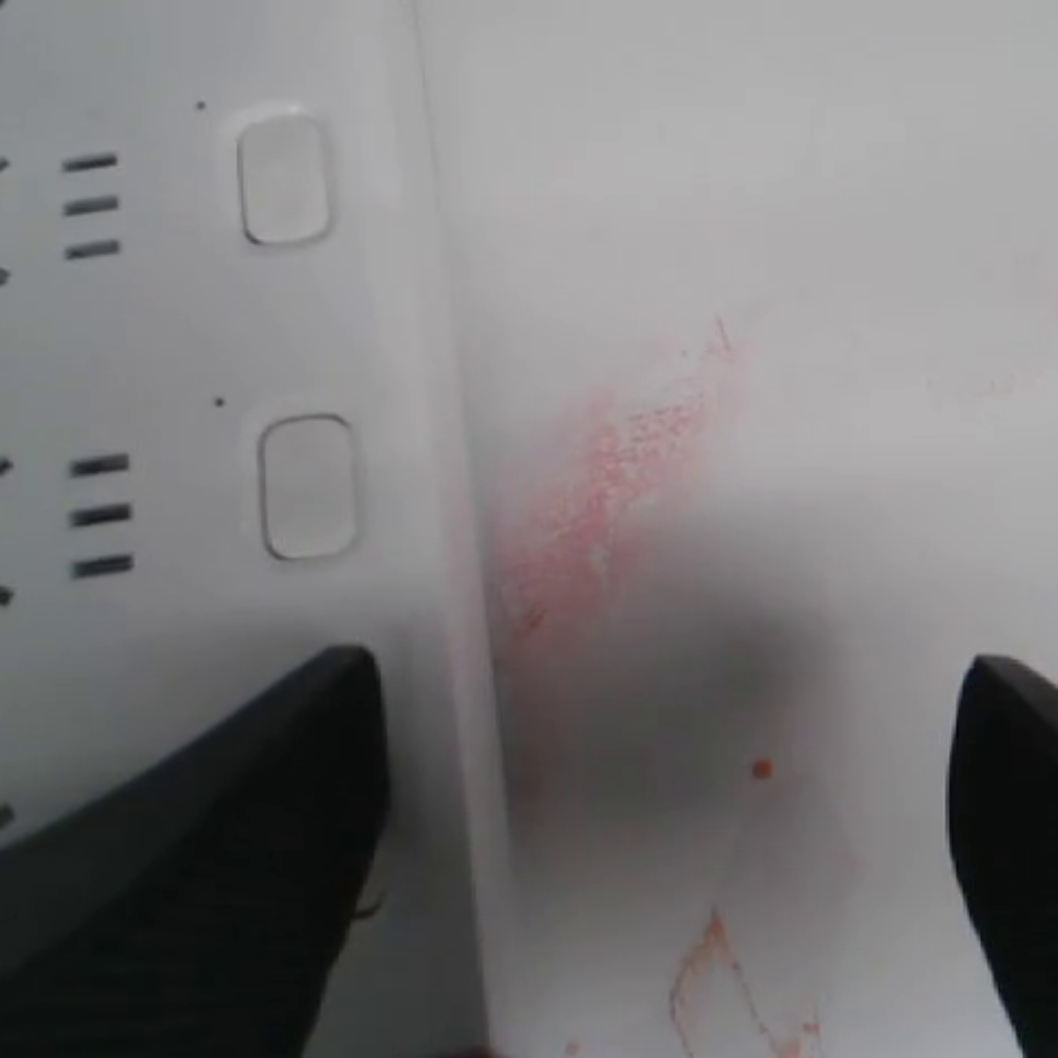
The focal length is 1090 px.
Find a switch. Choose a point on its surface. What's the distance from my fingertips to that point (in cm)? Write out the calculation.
Where the fingertips would meet: at (668, 790), depth ≈ 12.0 cm
Switch: at (306, 452), depth ≈ 13.1 cm
Ahead = object depth - fingertip depth = 13.1 - 12.0 = 1.1 cm
Right of the fingertips ≈ -4.3 cm
Down from the fingertips ≈ -3.7 cm
Distance = √(ahead² + right² + down²) = √(1.1² + (-4.3)² + (-3.7)²) = 5.8 cm
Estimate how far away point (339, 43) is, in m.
0.14
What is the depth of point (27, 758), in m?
0.12
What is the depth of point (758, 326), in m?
0.17
